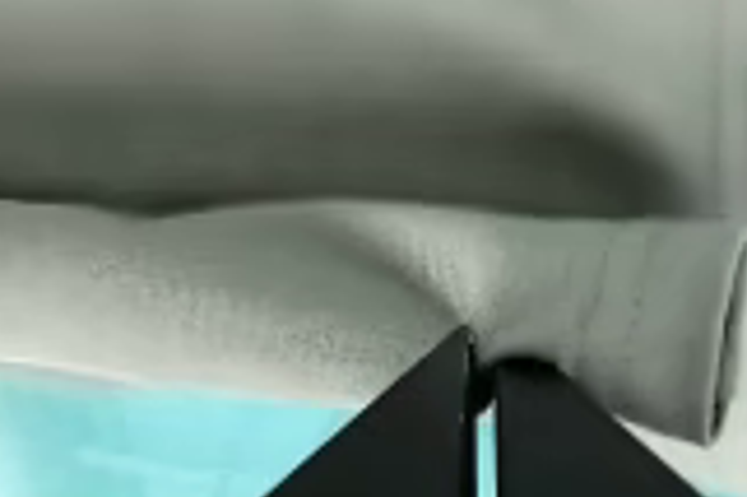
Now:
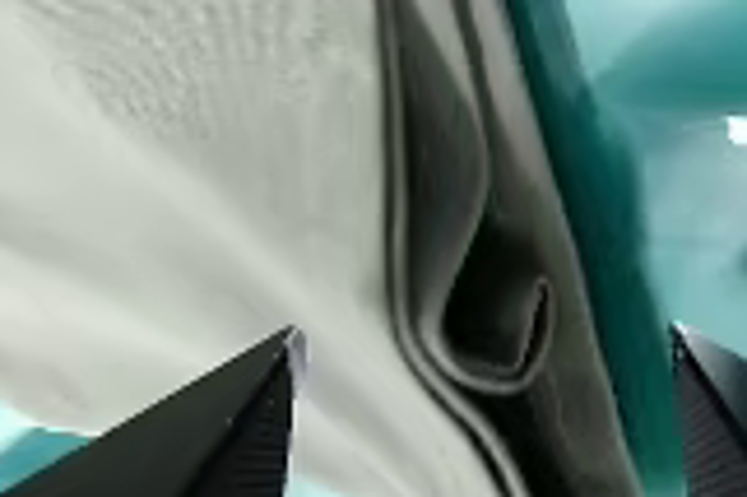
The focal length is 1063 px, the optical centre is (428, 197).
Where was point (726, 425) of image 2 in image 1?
on the gripper
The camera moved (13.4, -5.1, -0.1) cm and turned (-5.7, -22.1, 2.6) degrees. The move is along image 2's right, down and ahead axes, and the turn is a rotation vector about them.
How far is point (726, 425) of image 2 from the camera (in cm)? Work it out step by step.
Match in image 1: it moves with the camera, so can't triangulate
Depth ≈ 14.6 cm
